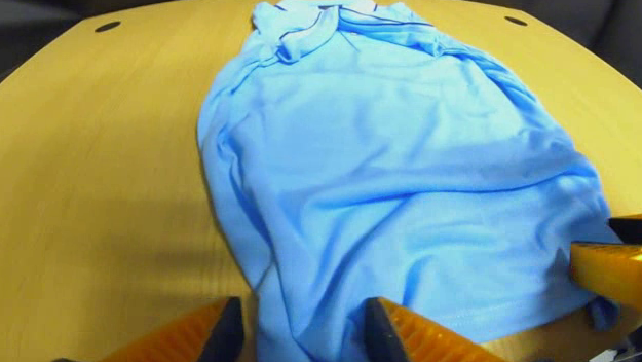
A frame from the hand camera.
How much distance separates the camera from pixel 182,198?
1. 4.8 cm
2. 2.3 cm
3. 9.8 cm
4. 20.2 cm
4
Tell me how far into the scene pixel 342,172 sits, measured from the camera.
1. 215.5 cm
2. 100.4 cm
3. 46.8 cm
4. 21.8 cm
4
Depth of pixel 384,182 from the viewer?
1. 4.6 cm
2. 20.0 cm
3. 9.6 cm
2
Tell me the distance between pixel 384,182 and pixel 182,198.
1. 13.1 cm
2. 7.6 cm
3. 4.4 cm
1
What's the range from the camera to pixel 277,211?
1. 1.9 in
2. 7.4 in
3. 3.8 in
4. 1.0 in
2
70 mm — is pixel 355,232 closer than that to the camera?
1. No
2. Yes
1
